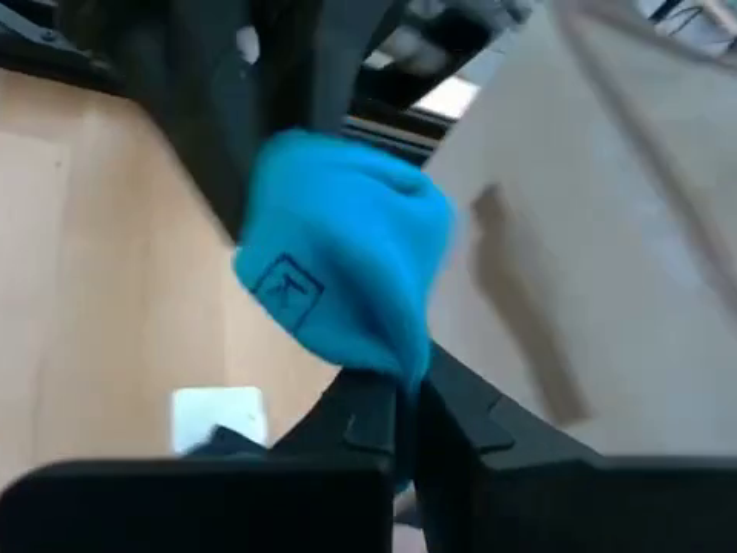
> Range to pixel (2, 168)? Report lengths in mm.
Its depth is about 280 mm.
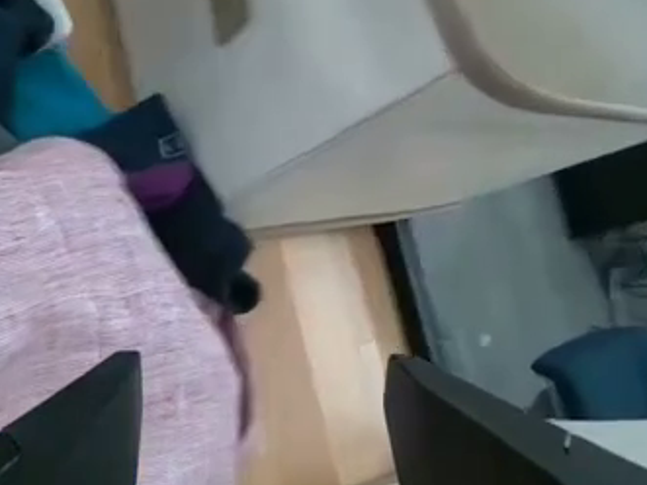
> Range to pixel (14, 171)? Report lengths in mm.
Its depth is about 208 mm.
